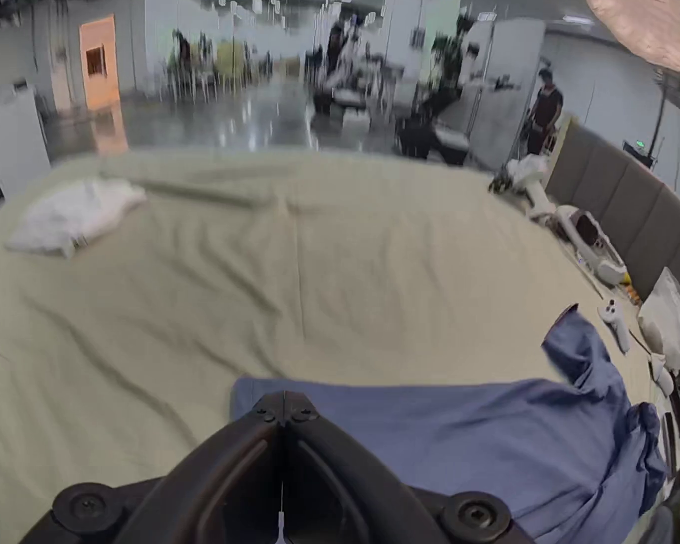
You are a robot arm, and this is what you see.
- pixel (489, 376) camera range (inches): 12
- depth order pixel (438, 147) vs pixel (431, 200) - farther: pixel (438, 147)
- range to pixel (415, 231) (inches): 20
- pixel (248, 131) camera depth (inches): 100
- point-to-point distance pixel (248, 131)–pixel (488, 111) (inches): 105
